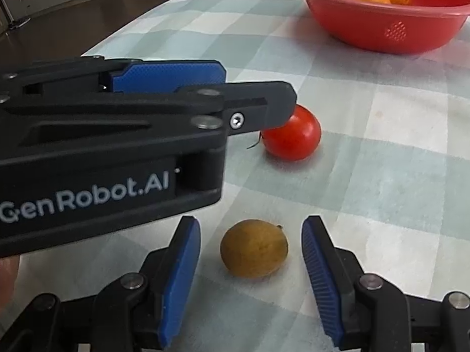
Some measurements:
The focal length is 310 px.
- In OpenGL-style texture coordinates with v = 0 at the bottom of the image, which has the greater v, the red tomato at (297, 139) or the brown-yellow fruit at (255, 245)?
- the red tomato
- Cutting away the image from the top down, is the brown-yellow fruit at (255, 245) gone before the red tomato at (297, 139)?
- no
